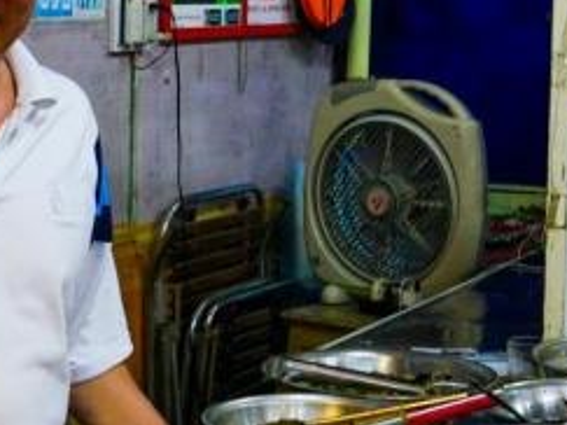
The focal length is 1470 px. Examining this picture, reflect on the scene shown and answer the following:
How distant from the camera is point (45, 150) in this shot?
6.59 feet

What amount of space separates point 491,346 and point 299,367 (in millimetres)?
674

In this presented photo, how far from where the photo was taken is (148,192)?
461 cm

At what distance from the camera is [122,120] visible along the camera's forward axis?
4.47m

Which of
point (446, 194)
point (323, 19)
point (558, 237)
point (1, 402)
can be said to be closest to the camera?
point (1, 402)

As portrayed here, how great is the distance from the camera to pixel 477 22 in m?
5.52

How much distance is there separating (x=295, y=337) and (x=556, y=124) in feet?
4.82

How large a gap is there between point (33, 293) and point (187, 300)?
2.85 metres

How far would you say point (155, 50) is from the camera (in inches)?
181

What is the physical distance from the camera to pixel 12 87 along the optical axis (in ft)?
6.74

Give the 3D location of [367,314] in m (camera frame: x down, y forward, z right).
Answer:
(0.32, 4.65, 0.26)

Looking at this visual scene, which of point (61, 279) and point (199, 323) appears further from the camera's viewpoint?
point (199, 323)

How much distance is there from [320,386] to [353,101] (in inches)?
74.8

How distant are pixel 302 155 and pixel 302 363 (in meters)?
2.90

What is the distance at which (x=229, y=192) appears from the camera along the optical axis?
4.99 meters

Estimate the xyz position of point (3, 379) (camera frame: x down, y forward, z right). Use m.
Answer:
(0.21, 1.86, -0.36)

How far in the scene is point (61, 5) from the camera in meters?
4.11

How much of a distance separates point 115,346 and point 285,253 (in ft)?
10.7

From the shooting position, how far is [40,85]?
6.72ft

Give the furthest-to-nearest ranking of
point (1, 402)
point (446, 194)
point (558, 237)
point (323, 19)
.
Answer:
1. point (323, 19)
2. point (446, 194)
3. point (558, 237)
4. point (1, 402)

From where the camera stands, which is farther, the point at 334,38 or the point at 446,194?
the point at 334,38

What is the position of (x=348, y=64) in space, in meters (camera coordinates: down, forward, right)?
(-0.55, 5.56, 0.24)

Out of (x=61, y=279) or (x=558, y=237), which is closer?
(x=61, y=279)
